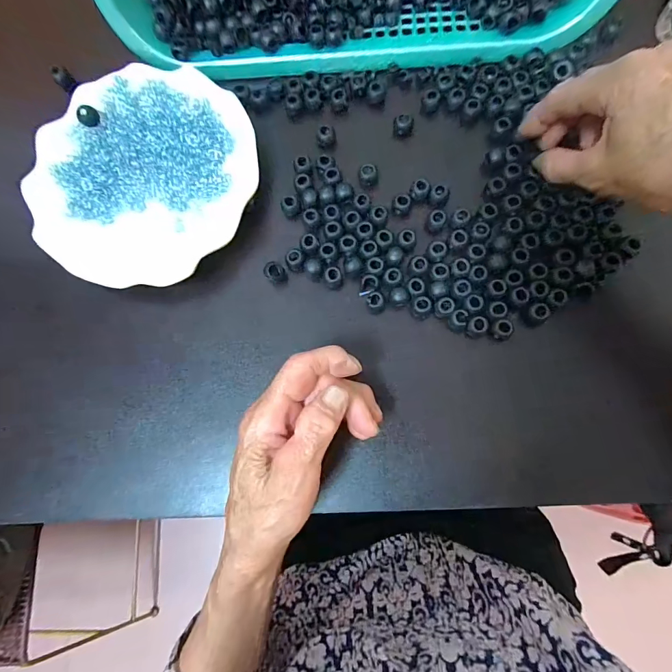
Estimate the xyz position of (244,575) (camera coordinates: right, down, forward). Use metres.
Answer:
(-0.054, 0.141, 0.224)

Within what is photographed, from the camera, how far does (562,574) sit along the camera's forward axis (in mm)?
446

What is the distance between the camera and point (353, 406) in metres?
0.24

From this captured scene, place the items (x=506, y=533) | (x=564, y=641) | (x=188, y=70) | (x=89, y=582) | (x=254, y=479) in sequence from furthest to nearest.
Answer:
(x=89, y=582), (x=506, y=533), (x=188, y=70), (x=564, y=641), (x=254, y=479)

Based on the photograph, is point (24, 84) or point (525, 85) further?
point (24, 84)

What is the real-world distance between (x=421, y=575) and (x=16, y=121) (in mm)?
691

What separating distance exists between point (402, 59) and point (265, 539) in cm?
36.9

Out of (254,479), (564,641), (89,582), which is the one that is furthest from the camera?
(89,582)

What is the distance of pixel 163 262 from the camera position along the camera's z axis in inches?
11.51

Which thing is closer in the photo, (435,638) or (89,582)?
(435,638)

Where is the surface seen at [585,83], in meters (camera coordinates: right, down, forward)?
(0.147, -0.148, 0.224)

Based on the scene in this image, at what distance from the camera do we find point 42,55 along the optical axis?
500mm

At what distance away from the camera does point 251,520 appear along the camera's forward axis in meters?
0.21

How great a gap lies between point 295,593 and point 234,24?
20.31 inches

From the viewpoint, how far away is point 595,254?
0.887 feet

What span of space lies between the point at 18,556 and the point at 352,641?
64.7 centimetres

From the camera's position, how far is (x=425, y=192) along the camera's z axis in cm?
29.1

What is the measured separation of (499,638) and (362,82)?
443mm

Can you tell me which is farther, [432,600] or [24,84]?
[24,84]

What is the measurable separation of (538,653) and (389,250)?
29.4 cm

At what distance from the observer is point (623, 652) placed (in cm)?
54.0

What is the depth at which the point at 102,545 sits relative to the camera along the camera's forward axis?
3.391 ft

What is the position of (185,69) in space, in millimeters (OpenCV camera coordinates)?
(-125, -220, 314)
